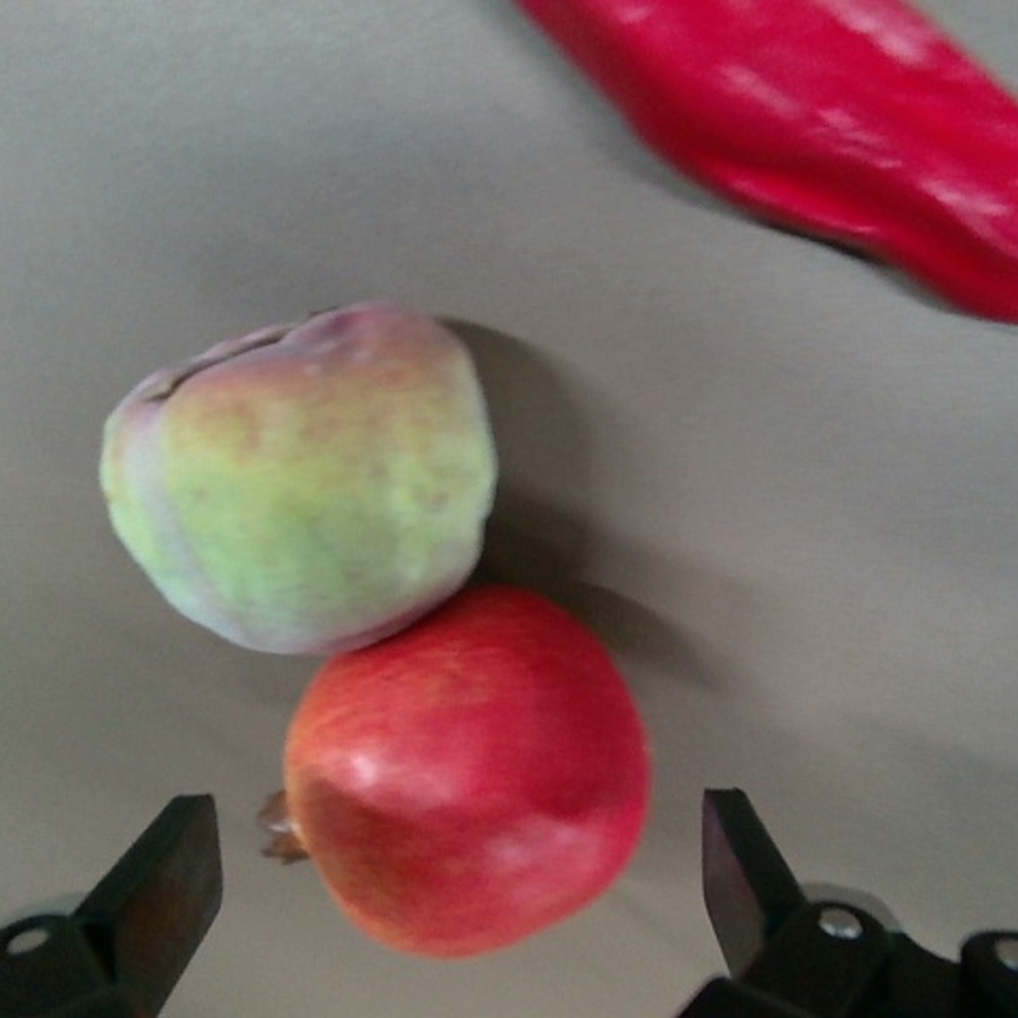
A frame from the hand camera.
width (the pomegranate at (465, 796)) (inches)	3
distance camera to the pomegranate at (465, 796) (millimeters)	153
